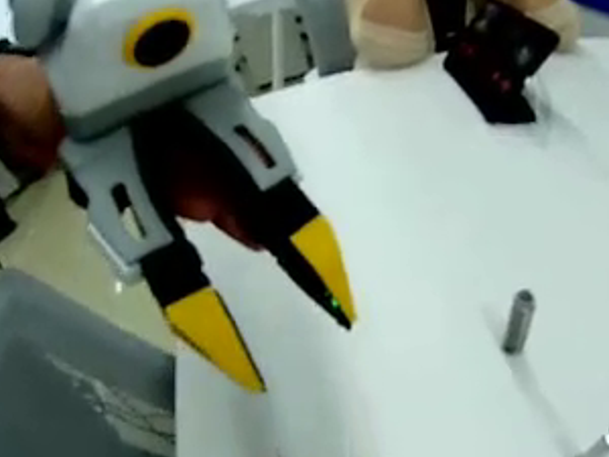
Prompt: Where along the depth axis is pixel <246, 356>, counting from the camera?
[1] 2.5 inches [2] 3.9 inches [3] 1.6 inches [4] 6.1 inches
Response: 4

Prompt: Does pixel <547, 374> appear deeper in the image than pixel <191, 382>?
[1] No [2] Yes
Response: 1

Prompt: What depth does the camera see pixel <1, 407> at?
[1] 36.7 inches [2] 8.2 inches [3] 17.3 inches
Response: 2

Prompt: Estimate the true distance between pixel <547, 374> and pixel <246, 356>.
[1] 4.1 inches [2] 8.3 inches
Response: 2

